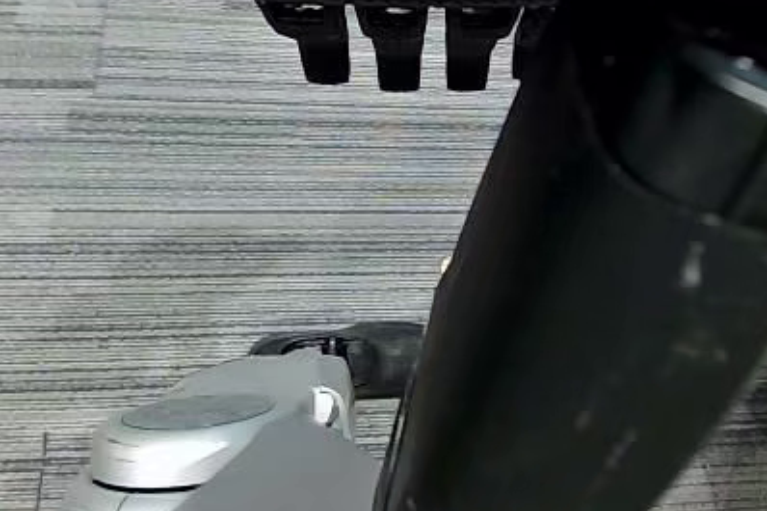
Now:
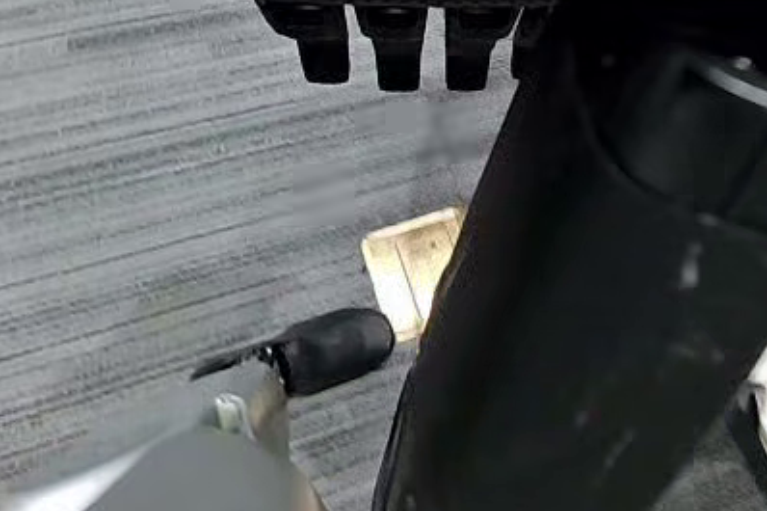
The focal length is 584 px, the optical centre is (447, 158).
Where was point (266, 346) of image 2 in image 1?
[330, 338]
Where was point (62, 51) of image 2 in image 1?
[219, 6]
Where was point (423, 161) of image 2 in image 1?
hidden
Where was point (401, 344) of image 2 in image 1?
hidden
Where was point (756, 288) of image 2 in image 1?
on the gripper
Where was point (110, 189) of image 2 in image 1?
[228, 146]
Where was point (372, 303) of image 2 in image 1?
hidden
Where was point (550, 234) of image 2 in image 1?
on the gripper
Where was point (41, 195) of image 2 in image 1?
[166, 134]
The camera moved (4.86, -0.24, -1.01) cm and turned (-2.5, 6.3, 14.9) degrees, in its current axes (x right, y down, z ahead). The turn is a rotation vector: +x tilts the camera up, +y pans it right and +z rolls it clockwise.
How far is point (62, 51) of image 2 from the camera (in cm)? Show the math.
Same point in image 1: (219, 6)
Lens distortion: small
With the camera's turn undone = (219, 6) rotated by (2.5, -6.3, -14.9) degrees = (101, 47)
Parallax in x = 101 - 62 = 39 px
Pixels from centre = 101 - 447 = -346 px
Depth = (focal length * move right - pixels from centre * move ahead) / parallax = (584 * 4.86 - (-346) * (-1.01)) / 39 = (2838.24 - 349.46) / 39 = 2488.78 / 39 = 63.8 cm
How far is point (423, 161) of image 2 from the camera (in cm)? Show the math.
Same point in image 1: hidden, so can't triangulate
Depth by eye ≈ 67.2 cm
